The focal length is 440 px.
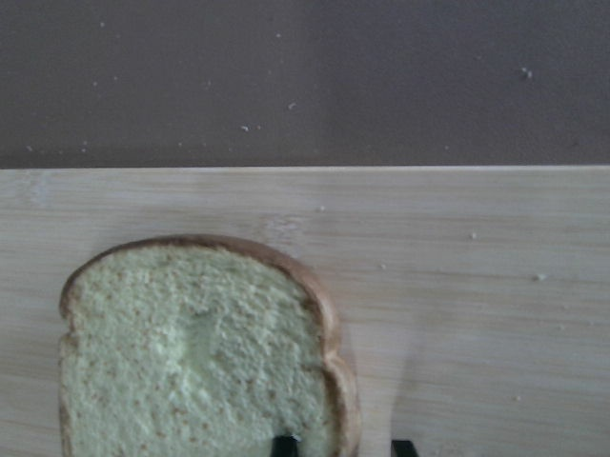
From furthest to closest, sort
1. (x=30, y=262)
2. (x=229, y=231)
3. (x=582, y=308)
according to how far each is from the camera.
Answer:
(x=30, y=262)
(x=229, y=231)
(x=582, y=308)

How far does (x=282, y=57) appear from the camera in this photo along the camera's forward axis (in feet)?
0.570

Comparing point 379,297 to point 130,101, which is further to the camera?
point 130,101

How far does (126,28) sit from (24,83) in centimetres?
5.9

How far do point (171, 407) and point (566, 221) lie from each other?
0.149 meters

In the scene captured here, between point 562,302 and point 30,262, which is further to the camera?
point 30,262

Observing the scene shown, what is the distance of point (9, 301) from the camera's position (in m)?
0.194

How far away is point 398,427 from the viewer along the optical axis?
15.6 cm

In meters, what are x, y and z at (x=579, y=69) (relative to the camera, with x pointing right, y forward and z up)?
(0.093, 0.149, 0.053)

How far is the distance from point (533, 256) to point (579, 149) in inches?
1.69

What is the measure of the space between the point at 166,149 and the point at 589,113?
16.1cm

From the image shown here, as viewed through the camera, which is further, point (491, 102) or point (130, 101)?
point (130, 101)

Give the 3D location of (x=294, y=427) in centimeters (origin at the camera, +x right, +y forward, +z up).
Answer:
(-0.4, 15.2, -6.9)

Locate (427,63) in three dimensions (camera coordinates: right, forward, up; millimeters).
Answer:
(44, 161, 60)

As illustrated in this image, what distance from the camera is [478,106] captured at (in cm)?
15.8

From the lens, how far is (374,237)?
15.3cm

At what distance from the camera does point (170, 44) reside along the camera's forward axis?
18.5cm

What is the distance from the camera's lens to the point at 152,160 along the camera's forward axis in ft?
0.627

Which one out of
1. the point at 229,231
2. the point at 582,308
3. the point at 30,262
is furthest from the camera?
the point at 30,262

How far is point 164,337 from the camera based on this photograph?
15.8 cm

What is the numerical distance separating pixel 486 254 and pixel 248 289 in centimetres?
8.0

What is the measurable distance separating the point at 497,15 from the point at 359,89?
2.09 inches

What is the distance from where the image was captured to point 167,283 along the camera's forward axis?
156 millimetres
